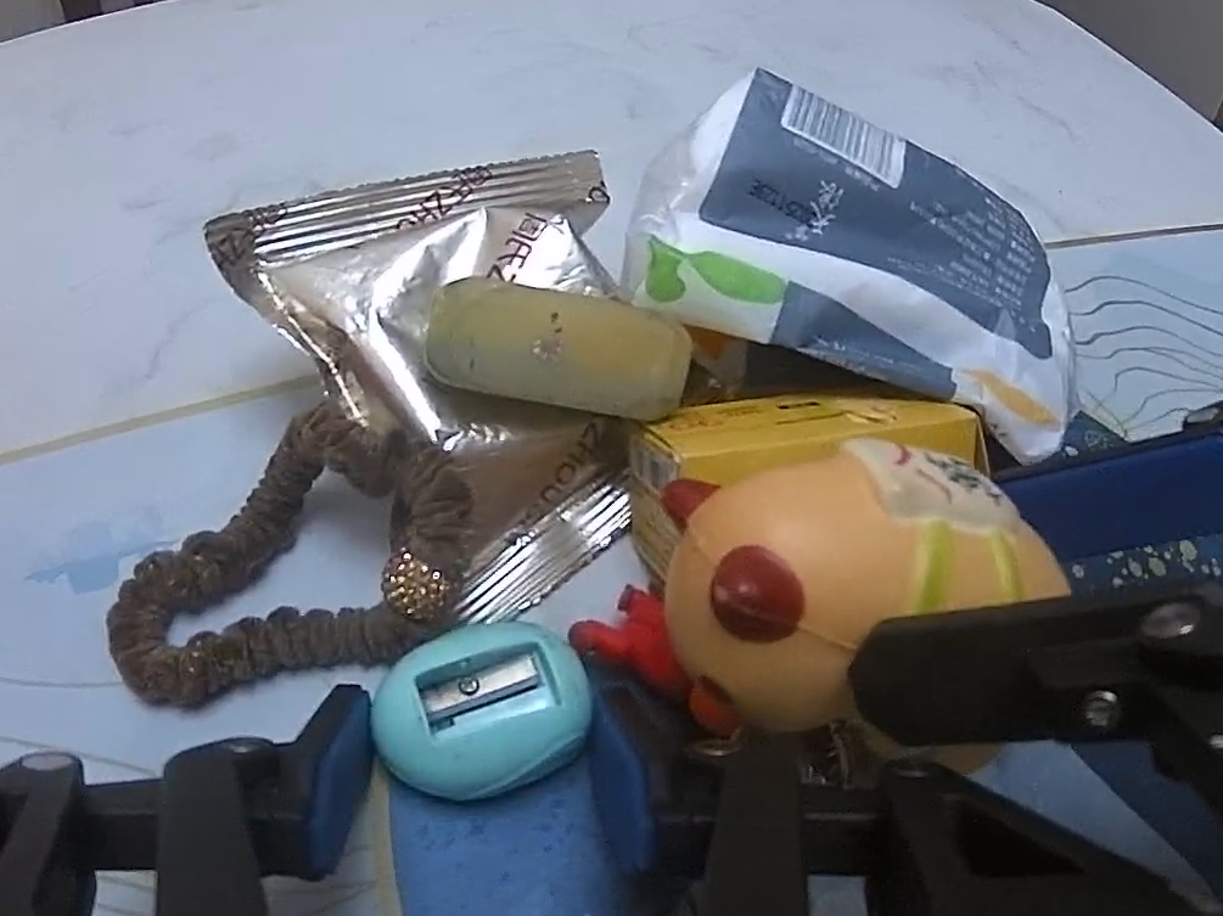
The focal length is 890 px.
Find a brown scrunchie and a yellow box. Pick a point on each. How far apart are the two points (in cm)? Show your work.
Brown scrunchie: at (185, 579), depth ~ 17.3 cm
Yellow box: at (719, 442), depth ~ 16.1 cm
Offset in the image plane ~ 10.8 cm
Depth offset = 17.3 - 16.1 = 1.2 cm
Distance = sqrt(offset in the image plane**2 + depth offset**2) = sqrt(10.8**2 + 1.2**2) = 10.9 cm
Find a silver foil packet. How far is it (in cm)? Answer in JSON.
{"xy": [347, 271], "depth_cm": 18.0}
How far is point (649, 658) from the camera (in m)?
0.148
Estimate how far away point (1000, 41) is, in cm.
39.9
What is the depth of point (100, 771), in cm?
15.3
